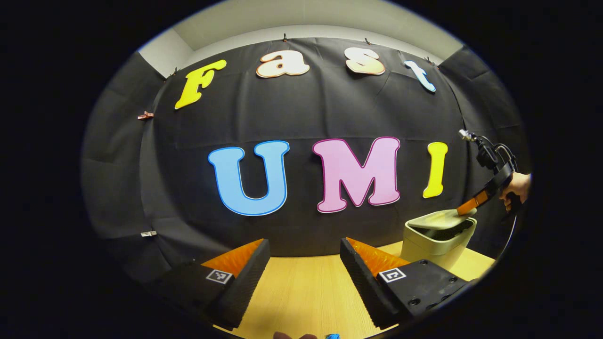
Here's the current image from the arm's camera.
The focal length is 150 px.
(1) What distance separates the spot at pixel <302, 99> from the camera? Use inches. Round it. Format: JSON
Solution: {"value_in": 20}
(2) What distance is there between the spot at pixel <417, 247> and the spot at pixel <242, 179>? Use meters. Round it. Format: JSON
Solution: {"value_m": 0.61}
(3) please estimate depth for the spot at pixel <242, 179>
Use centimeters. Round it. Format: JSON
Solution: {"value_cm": 51}
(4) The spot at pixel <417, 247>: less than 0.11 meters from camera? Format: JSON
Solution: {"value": false}
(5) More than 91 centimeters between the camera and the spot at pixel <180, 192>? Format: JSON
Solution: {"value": false}
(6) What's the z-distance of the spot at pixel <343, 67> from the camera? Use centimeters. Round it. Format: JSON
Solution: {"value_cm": 52}
